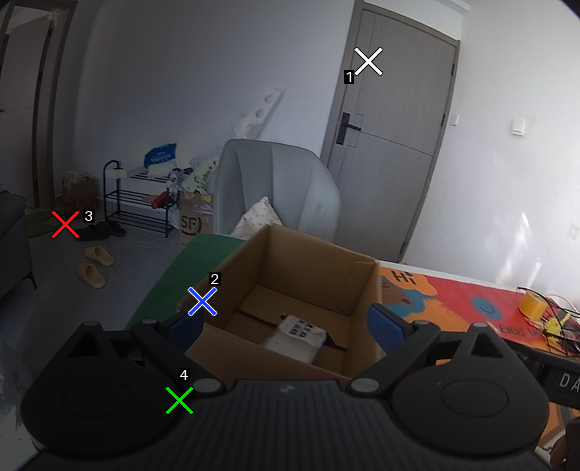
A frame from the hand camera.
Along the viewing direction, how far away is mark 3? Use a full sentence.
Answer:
The camera's distance to mark 3 comes out to 1.693 m.
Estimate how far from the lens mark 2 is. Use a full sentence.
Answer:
Mark 2 lies at roughly 0.217 m from the camera.
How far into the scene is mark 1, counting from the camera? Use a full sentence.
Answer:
Looking through the camera, mark 1 is about 1.491 m away.
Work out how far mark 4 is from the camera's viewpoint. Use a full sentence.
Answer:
The photo places mark 4 at a depth of 0.051 m.
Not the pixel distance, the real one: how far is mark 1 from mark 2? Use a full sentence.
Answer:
The Euclidean distance from mark 1 to mark 2 measures 1.926 m.
